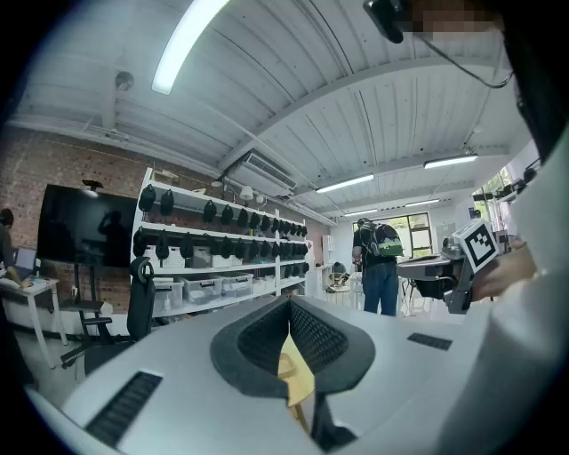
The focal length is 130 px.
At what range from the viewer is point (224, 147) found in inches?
78.19

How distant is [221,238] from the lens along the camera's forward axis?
5.199ft

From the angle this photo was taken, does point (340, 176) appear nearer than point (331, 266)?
Yes

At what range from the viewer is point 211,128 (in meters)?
1.549

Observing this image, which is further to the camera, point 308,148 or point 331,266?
point 331,266

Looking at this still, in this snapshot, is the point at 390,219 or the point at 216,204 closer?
the point at 216,204

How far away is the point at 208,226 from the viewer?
6.751ft

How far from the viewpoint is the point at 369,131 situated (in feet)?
5.282

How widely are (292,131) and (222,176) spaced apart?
1.224 m

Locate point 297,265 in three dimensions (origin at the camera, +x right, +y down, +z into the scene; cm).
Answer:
(20.7, 76.6, 280.1)

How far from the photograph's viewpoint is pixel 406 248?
4525 mm

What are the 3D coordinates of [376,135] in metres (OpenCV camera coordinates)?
(1.408, -1.492, 1.648)

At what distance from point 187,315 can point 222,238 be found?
3.298 ft

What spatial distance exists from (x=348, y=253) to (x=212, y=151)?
5.748 m

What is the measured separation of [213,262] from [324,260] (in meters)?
4.593

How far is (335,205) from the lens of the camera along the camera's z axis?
4539mm

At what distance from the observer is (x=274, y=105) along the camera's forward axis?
131.5cm
